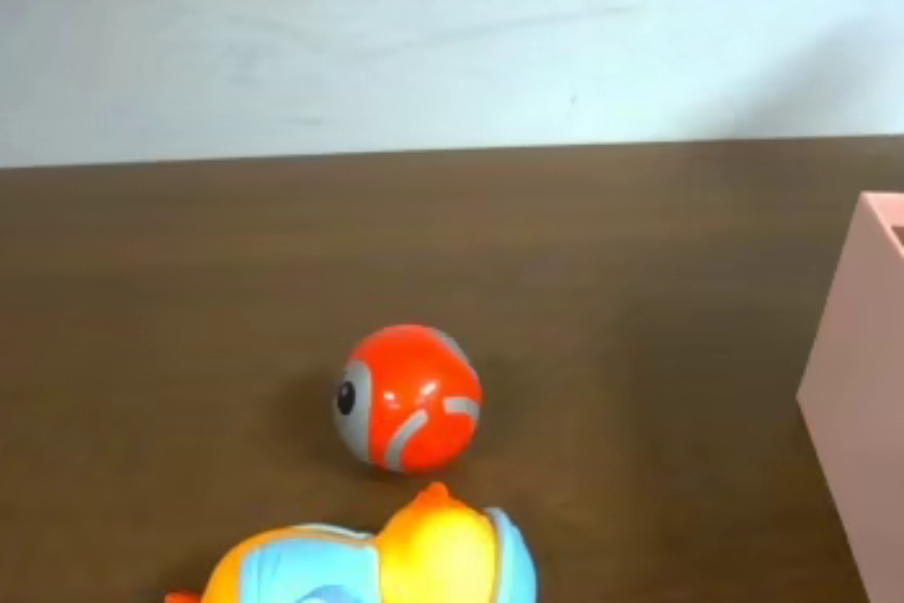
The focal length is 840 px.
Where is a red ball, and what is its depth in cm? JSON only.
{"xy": [410, 390], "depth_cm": 31.1}
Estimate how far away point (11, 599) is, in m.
0.29
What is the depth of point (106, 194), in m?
0.54
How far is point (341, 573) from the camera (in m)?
0.24
